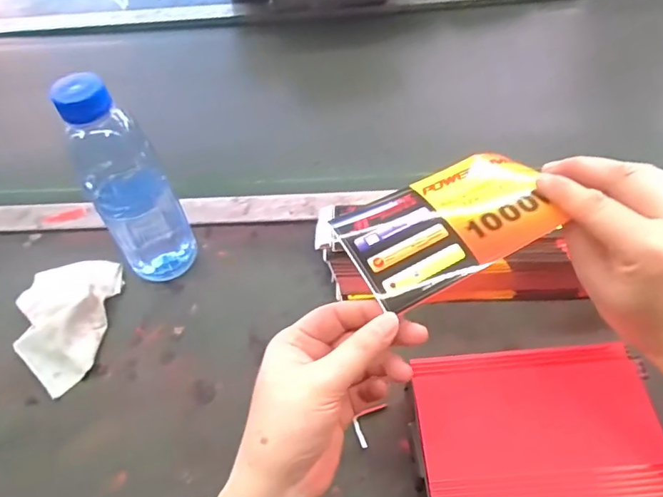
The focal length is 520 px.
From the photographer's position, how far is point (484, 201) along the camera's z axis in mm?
328

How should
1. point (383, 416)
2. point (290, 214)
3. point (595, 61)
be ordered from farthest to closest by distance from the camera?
point (595, 61), point (290, 214), point (383, 416)

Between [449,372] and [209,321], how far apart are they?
0.249 meters

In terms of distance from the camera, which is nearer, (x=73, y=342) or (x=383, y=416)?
(x=383, y=416)

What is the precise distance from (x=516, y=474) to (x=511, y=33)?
0.657 meters

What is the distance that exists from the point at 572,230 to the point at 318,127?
597 millimetres

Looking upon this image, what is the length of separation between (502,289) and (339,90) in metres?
0.471

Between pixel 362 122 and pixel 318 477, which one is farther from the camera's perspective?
pixel 362 122

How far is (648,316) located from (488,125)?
0.576 meters

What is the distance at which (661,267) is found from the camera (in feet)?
0.886

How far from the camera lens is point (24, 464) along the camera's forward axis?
1.404 ft

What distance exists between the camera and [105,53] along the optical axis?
0.839 m

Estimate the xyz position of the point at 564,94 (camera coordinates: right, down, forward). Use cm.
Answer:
(34.2, -22.2, 79.5)

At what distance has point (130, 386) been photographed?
0.469 m

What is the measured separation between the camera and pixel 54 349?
1.602ft

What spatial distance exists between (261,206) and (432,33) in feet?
1.339

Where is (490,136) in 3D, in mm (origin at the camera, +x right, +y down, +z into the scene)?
(244, -168, 821)

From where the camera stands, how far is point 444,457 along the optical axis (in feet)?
1.157

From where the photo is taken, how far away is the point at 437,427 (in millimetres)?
364

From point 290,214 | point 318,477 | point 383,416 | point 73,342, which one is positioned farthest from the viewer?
point 290,214

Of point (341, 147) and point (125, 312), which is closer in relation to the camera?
point (125, 312)

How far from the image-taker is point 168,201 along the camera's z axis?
1.617 feet

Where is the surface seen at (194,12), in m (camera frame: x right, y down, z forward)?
(-0.214, -0.363, 0.858)
